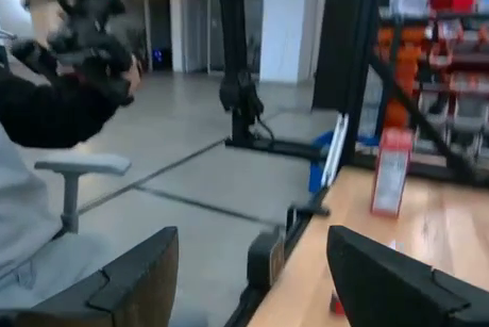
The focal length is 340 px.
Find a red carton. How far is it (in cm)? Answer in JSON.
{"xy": [392, 162], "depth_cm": 50.4}
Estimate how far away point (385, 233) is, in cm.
49.0
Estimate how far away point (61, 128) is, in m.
0.601
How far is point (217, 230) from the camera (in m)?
2.044
